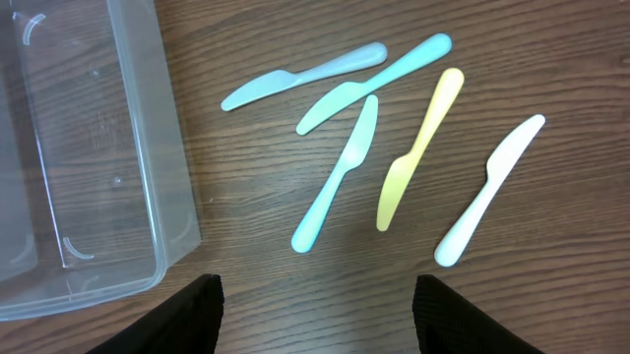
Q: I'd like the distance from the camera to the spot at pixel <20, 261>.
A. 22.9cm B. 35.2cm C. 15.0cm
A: B
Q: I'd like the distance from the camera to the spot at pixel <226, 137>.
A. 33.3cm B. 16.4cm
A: A
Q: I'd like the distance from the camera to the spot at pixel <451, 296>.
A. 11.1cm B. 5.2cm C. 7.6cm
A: C
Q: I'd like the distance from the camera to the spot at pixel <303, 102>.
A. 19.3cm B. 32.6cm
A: B
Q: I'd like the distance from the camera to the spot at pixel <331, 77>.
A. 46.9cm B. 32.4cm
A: B
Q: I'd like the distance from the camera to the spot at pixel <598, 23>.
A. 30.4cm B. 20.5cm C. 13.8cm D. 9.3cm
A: A
